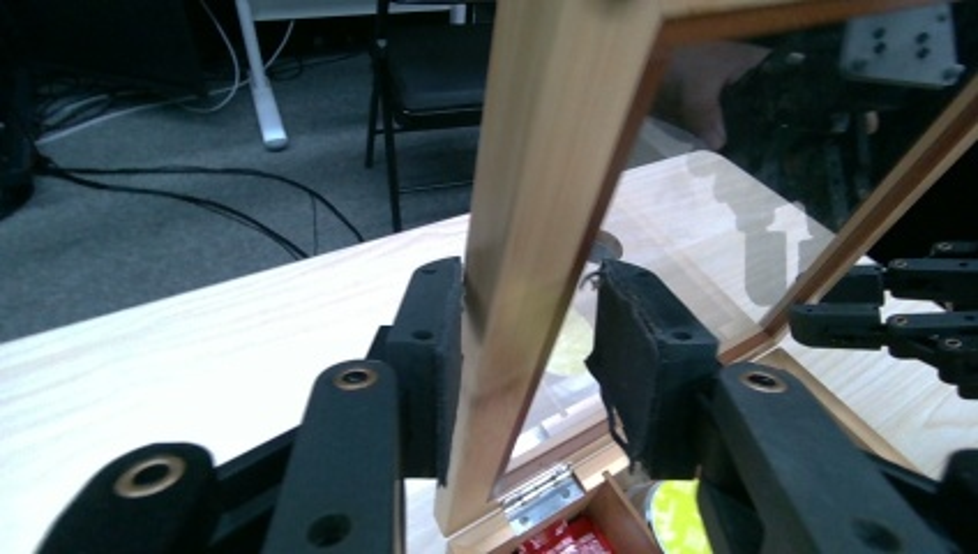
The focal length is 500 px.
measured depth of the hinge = 23 centimetres.
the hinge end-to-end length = 4 centimetres.
